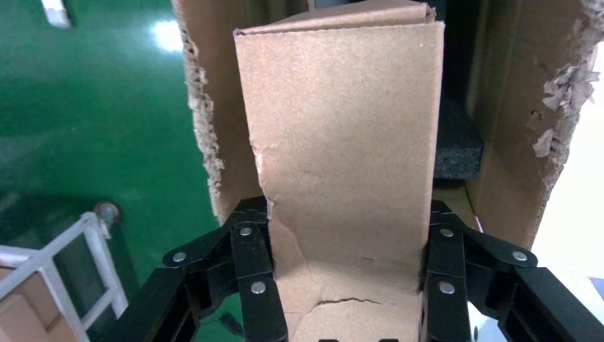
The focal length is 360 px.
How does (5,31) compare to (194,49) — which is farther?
(5,31)

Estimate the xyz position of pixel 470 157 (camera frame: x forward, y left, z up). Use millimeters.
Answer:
(434, -207, 16)

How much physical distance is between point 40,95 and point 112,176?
14.94 inches

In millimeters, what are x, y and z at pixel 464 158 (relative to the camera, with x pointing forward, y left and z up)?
(434, -199, 15)

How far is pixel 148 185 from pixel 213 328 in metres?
0.856

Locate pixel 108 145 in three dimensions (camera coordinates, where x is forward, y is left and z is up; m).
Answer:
(1.387, 0.740, 0.097)

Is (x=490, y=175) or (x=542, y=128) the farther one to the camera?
(x=490, y=175)

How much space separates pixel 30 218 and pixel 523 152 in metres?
2.084

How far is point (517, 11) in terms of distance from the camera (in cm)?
35.2

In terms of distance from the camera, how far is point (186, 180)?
1.397 metres

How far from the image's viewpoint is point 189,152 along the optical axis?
132.2 centimetres

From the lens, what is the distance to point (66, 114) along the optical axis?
1.350 m

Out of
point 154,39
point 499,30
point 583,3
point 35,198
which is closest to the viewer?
point 583,3

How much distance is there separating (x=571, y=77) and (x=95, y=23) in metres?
1.276

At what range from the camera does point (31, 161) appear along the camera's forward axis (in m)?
1.520

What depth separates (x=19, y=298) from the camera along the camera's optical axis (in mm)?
1093

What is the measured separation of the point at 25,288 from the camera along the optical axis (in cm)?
112.4

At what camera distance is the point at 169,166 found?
54.14 inches

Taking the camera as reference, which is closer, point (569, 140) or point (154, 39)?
point (569, 140)

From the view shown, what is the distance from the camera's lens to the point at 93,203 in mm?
1581

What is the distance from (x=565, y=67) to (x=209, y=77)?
267mm

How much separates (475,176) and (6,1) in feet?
4.765

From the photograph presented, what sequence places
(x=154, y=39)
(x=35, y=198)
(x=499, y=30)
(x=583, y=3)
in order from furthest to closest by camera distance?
(x=35, y=198)
(x=154, y=39)
(x=499, y=30)
(x=583, y=3)
